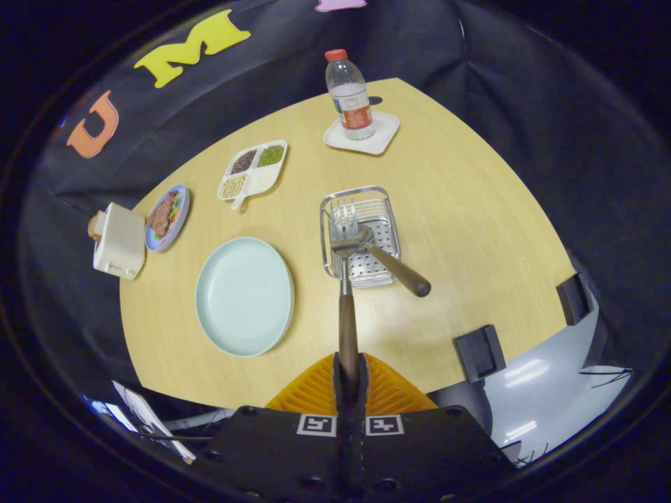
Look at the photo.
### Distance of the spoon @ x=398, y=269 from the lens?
That's 6.1 inches.

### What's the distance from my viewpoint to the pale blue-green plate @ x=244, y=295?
Roughly 12.9 inches from the viewpoint.

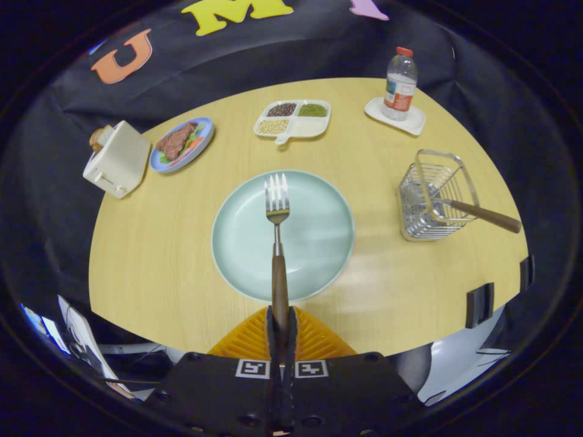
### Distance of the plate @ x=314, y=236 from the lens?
That's 10.2 inches.

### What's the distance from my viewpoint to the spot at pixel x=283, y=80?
Roughly 22.8 inches from the viewpoint.

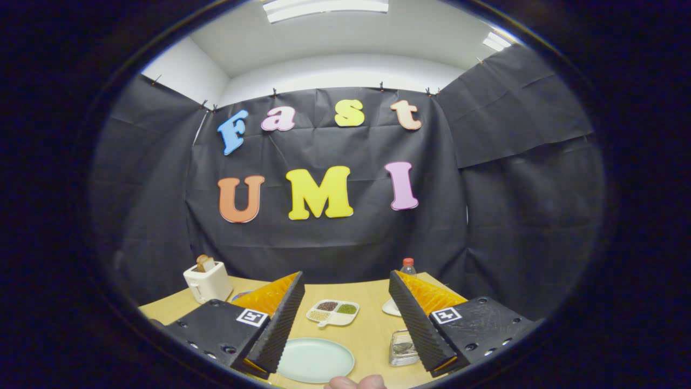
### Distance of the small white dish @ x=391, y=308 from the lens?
That's 18.4 inches.

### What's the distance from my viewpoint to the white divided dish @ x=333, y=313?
Roughly 17.6 inches from the viewpoint.

